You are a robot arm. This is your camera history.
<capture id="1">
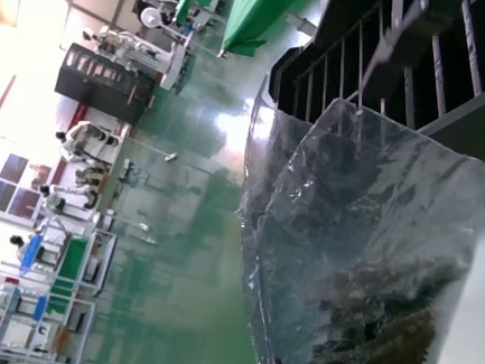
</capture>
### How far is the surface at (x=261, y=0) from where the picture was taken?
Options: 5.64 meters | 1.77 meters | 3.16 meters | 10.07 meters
1.77 meters

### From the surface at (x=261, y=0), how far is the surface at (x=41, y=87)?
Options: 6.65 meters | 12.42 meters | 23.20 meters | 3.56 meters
6.65 meters

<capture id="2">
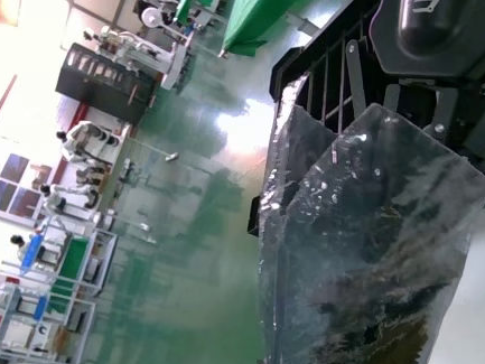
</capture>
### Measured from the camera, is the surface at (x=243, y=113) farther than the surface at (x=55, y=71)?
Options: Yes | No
No

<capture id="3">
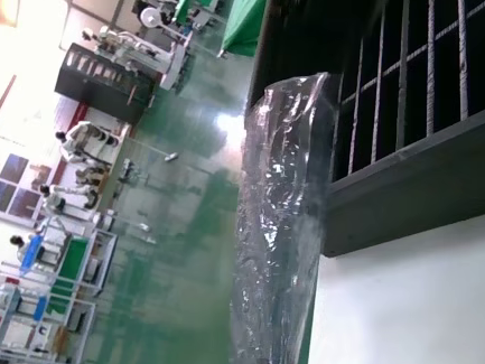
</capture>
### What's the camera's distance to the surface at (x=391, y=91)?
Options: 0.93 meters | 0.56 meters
0.56 meters

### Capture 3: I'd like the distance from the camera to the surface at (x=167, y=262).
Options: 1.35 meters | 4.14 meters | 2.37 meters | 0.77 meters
4.14 meters

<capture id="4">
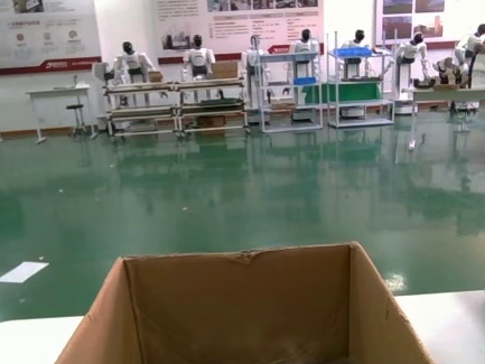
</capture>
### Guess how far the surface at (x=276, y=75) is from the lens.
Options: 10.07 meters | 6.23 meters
6.23 meters

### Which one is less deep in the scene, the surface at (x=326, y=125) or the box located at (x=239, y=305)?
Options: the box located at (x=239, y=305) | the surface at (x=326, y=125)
the box located at (x=239, y=305)

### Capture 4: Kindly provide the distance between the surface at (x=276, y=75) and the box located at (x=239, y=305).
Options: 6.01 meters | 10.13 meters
6.01 meters

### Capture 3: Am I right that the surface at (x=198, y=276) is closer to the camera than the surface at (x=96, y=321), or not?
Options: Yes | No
Yes

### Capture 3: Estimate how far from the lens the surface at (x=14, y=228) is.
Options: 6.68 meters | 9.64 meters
6.68 meters

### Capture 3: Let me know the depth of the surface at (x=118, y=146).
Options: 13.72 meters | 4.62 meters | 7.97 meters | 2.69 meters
4.62 meters

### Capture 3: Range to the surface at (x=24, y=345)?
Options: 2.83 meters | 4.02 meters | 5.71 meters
5.71 meters

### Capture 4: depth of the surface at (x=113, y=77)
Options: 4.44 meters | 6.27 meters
6.27 meters

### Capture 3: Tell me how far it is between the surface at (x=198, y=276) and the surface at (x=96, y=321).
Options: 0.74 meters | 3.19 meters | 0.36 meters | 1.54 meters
3.19 meters

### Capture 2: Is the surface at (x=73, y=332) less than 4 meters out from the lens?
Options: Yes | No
No

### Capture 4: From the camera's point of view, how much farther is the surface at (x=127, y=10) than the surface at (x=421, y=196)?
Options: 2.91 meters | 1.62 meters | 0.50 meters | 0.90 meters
2.91 meters

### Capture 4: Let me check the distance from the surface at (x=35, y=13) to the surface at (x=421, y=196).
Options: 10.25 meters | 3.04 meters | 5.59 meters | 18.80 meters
5.59 meters

